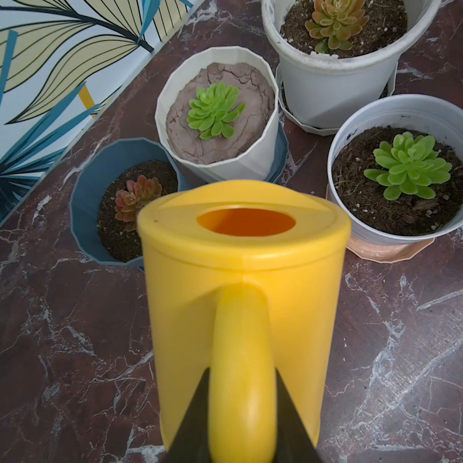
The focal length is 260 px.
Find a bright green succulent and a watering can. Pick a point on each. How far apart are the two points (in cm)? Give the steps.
Bright green succulent: at (210, 118), depth ≈ 28.2 cm
Watering can: at (244, 243), depth ≈ 8.3 cm
Difference in the image plane ≈ 12.2 cm
Depth difference = 28.2 - 8.3 = 19.9 cm
Distance = sqrt(difference in the image plane^2 + depth difference^2) = sqrt(12.2^2 + 19.9^2) = 23.3 cm
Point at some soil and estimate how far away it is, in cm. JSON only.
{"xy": [413, 216], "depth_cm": 24.5}
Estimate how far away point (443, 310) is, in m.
0.305
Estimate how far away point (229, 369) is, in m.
0.061
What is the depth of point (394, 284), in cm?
32.2
